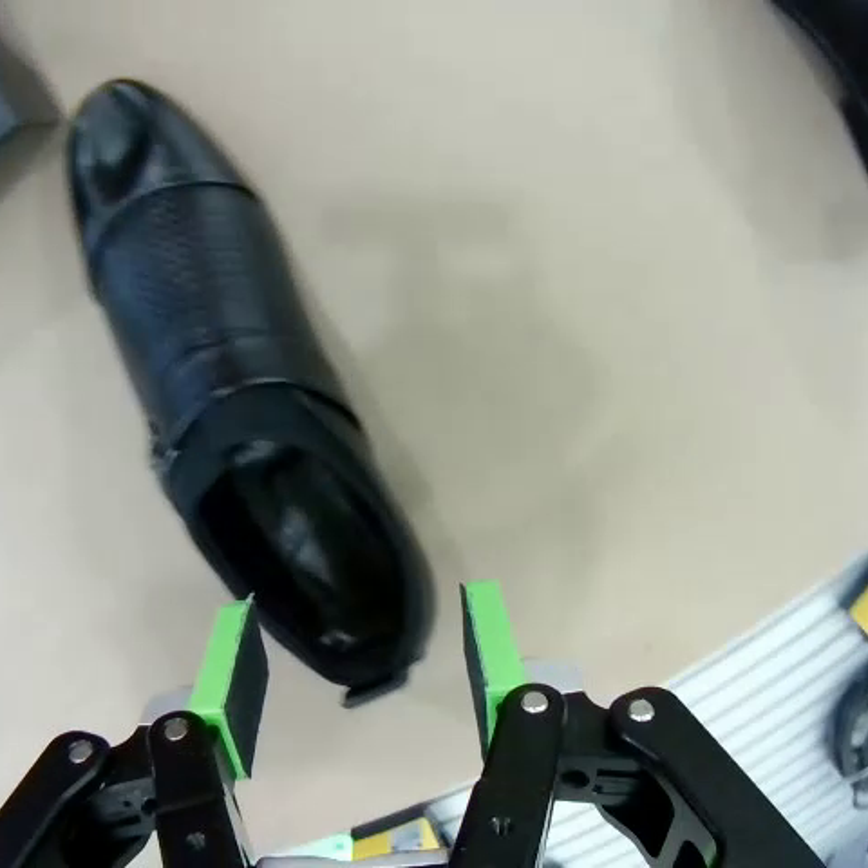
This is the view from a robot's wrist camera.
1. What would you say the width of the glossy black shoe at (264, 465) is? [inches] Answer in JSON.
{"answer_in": 2.7}
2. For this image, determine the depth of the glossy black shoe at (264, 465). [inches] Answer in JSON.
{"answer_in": 8.4}
